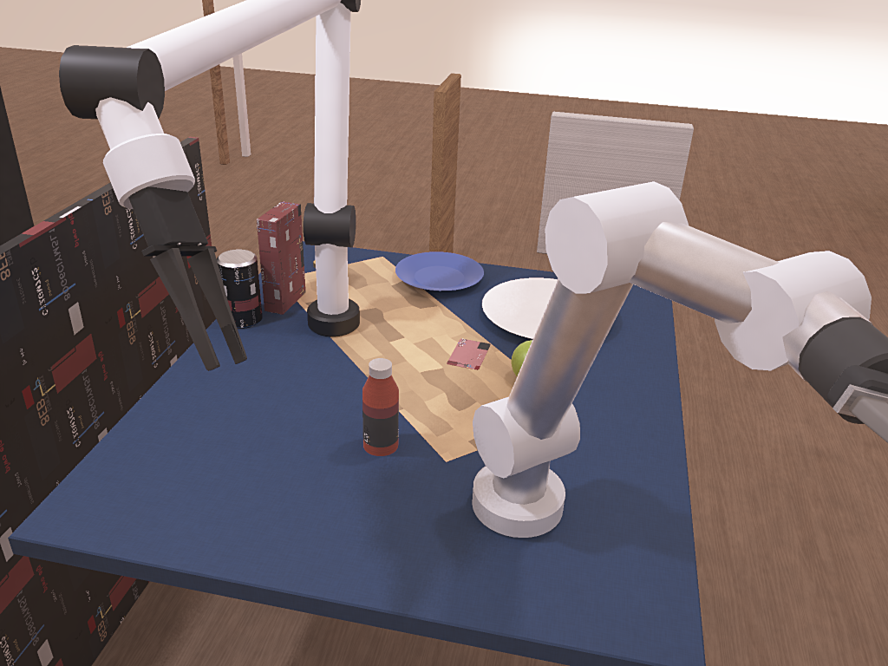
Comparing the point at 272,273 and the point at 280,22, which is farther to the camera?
the point at 272,273

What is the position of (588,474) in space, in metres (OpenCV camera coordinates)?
(0.193, 0.190, 1.050)

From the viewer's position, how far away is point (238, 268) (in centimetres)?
128.6

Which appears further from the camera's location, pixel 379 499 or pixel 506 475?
pixel 379 499

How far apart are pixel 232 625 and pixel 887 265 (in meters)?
2.907

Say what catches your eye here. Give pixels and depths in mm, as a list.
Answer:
- card (468, 354): 1300 mm
- box (281, 257): 1345 mm

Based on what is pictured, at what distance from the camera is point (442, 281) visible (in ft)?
4.990

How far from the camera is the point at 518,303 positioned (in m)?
1.453

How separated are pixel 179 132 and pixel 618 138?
2664mm

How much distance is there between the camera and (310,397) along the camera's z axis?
1179 mm

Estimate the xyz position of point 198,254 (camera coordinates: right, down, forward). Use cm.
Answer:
(-24.7, -7.9, 78.9)

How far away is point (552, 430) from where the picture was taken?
884 mm

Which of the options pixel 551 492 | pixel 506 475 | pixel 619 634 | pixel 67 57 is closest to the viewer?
pixel 67 57

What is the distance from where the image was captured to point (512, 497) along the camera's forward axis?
0.942 m

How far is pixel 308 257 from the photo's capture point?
160.3 cm

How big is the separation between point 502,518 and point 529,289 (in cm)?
64.4

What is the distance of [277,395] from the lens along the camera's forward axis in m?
1.181

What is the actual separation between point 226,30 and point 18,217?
5.934 ft
